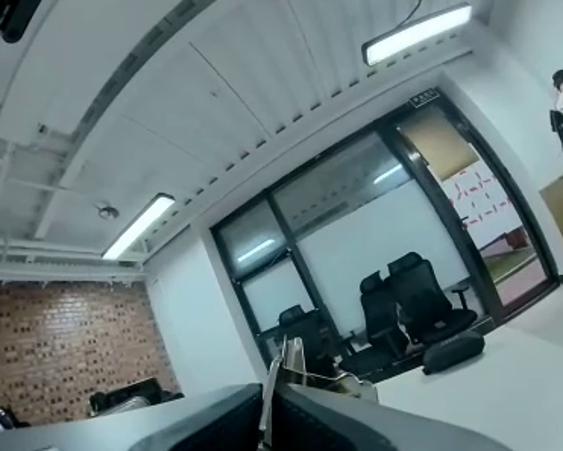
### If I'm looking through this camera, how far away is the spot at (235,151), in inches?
100.0

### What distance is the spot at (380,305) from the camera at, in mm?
2003

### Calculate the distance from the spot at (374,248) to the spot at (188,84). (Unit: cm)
227.5

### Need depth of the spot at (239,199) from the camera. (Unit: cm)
294.7

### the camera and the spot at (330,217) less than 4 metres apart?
yes

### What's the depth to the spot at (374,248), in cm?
236.9

